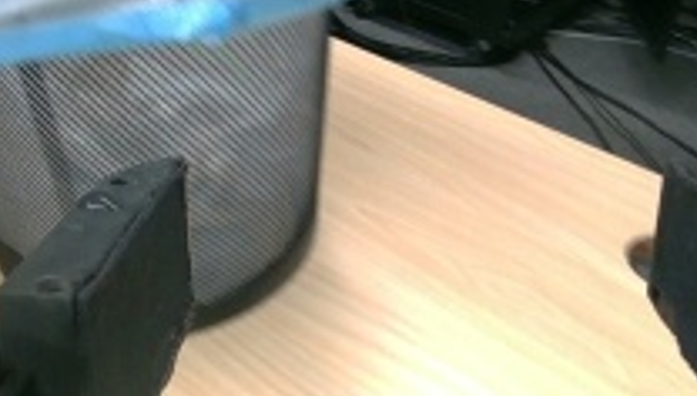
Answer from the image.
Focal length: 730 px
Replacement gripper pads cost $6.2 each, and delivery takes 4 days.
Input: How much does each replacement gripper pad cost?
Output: Each replacement gripper pad costs $6.2.
Input: Tell me the distance from the camera to the spot seen at <105, 31>.
Output: 24.2 centimeters
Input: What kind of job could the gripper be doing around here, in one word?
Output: Tidying
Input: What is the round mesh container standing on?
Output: The wooden tabletop
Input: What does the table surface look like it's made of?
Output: It looks like light-coloured wood or a wood-grain laminate.
